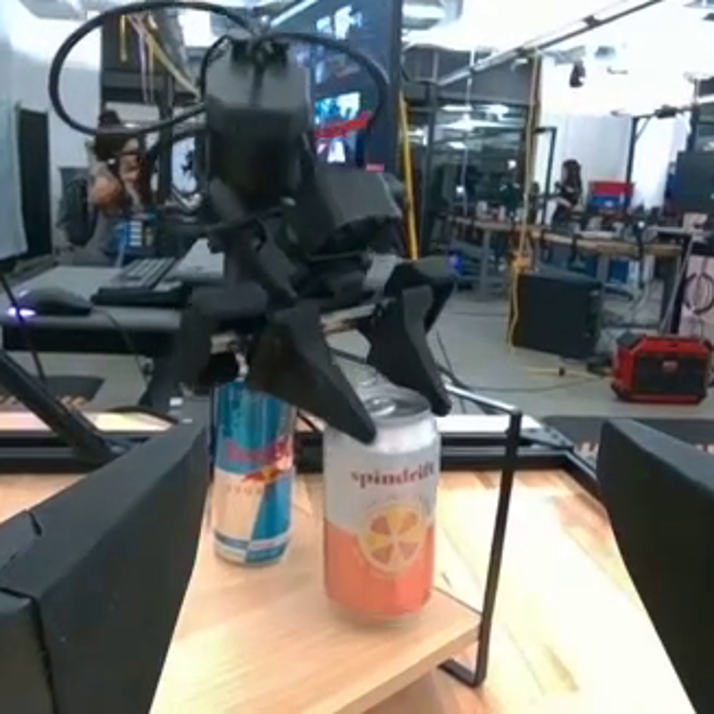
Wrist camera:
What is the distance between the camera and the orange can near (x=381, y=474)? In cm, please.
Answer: Roughly 38.1 cm.
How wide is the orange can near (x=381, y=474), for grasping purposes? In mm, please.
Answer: I'd put it at 62 mm.
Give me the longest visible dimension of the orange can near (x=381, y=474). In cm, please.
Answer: Around 13.5 cm, longest side.
